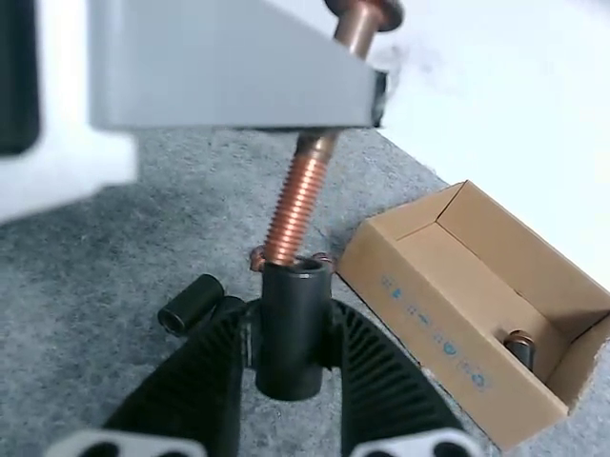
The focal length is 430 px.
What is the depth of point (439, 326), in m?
0.25
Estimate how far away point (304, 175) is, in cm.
11.5
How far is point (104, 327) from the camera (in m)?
0.21
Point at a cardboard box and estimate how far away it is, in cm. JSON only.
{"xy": [448, 268], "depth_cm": 35.4}
